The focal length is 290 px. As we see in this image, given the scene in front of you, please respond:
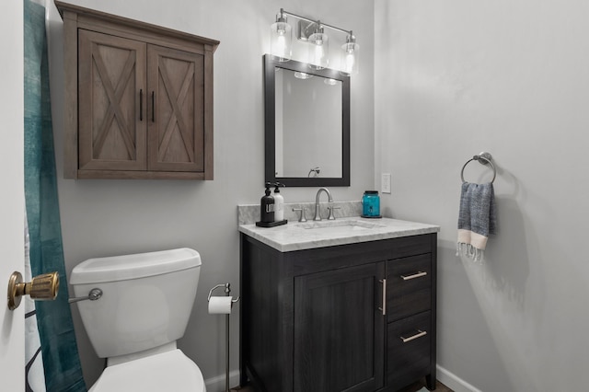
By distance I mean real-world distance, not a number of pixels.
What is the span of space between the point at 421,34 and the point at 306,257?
157 centimetres

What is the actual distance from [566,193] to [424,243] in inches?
24.7

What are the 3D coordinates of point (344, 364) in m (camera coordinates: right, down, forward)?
(0.23, 0.78, 1.35)

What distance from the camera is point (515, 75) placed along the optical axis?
137cm

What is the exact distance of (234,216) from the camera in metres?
1.68

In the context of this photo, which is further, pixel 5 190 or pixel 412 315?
pixel 412 315

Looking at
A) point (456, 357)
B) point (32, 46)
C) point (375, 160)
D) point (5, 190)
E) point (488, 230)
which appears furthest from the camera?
point (375, 160)

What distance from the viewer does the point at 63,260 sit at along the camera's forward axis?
129 centimetres

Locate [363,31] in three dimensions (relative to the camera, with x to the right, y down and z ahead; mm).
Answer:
(504, -1192, 2133)

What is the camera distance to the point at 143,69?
1.30 m

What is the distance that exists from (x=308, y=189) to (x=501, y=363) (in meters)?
1.37

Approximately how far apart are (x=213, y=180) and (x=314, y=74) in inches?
38.1

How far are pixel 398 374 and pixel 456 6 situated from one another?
78.7 inches

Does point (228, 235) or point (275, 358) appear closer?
point (275, 358)

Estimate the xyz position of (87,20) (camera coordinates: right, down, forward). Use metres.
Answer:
(-0.84, -0.72, 1.20)

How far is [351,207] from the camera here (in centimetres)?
207

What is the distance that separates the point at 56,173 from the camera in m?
1.30

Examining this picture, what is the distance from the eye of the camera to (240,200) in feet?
5.59

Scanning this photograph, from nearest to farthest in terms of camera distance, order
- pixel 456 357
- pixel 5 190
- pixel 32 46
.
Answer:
pixel 5 190 → pixel 32 46 → pixel 456 357

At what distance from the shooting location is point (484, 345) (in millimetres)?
1530

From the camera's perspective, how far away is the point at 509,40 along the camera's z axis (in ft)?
4.58

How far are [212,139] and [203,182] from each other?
0.89 ft
